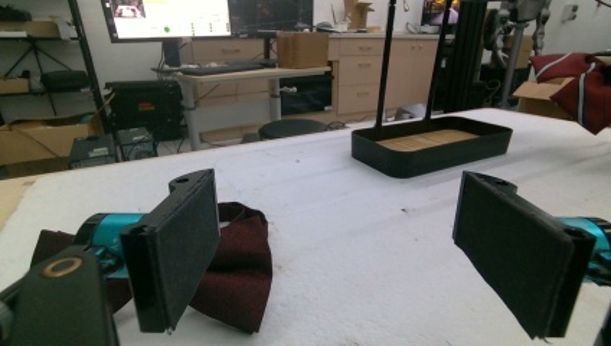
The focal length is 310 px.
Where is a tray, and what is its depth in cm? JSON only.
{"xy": [441, 149], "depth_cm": 34.0}
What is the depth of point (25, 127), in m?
1.914
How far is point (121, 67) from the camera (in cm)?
254.7
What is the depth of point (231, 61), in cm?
239.5
